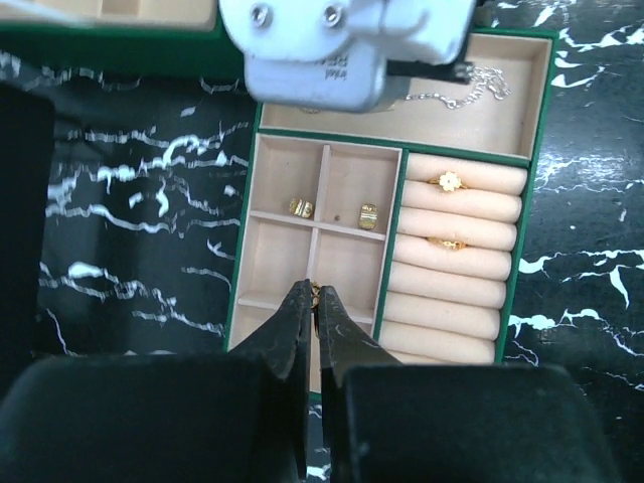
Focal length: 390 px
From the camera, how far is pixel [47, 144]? 24.3 cm
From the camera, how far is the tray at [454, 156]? 21.2 cm
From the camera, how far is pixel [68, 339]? 27.7 cm
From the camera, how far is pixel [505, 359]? 22.7 cm
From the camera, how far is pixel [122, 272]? 26.8 cm
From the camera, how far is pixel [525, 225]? 20.3 cm
